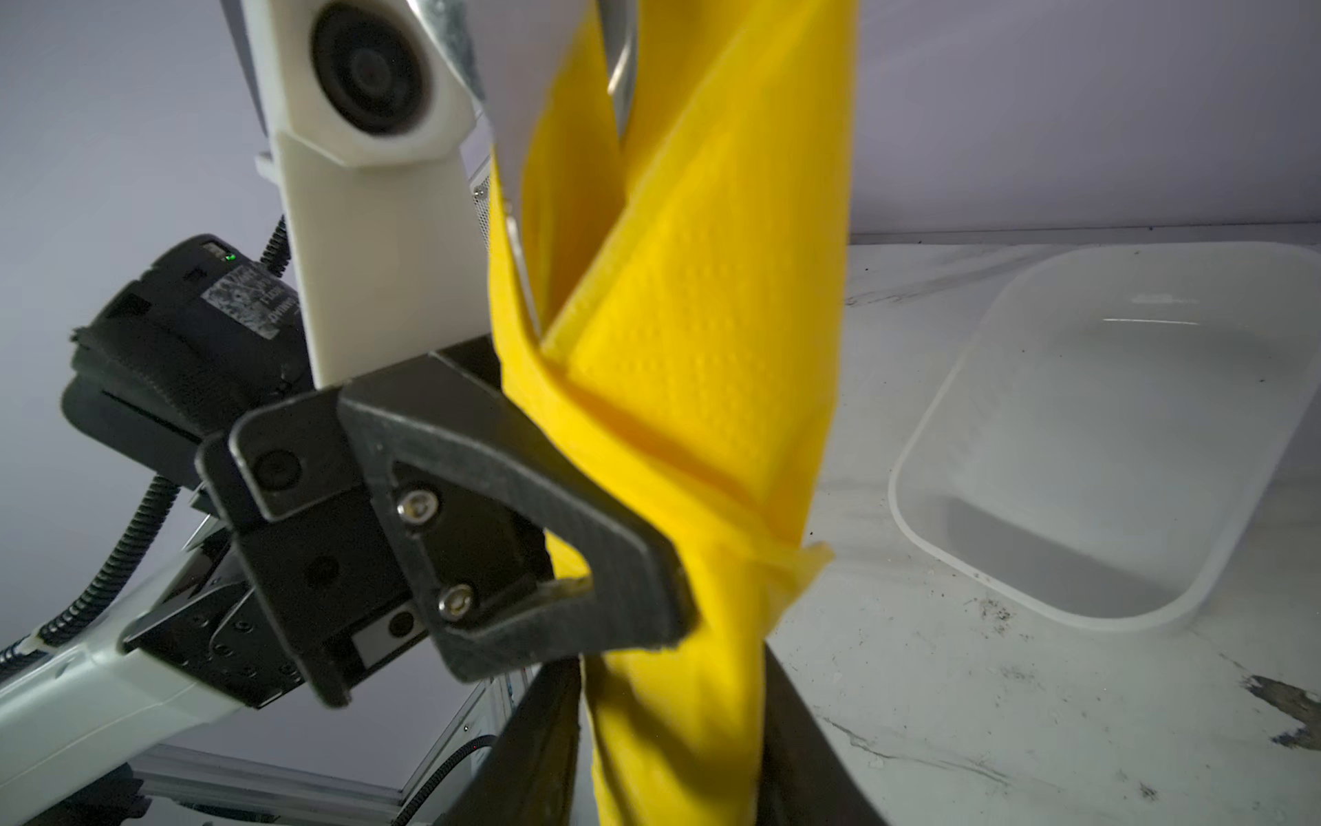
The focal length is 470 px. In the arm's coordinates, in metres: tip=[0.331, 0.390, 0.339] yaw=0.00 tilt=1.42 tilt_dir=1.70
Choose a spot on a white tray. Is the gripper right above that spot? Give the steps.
White tray: pixel (1108, 429)
Spot straight below the gripper: (647, 665)
Gap right in the image ≈ 0.162 m
Gap up in the image ≈ 0.198 m
Image right, in the arm's axes = (cos(yaw), sin(yaw)) = (cos(0.00), sin(0.00)) = (1.000, 0.000)
Image up, in the arm's axes = (-sin(yaw), cos(yaw)) = (0.000, 1.000)
Move = gap right * image right + gap up * image up = 0.162 * (1.000, 0.000) + 0.198 * (0.000, 1.000) = (0.162, 0.198) m
New position = tip + move = (0.331, 0.390) + (0.162, 0.198) = (0.493, 0.588) m
Length of the move = sqrt(0.162^2 + 0.198^2) = 0.256 m
Lined up (within 0.02 m)? 0.256 >= 0.02, so no
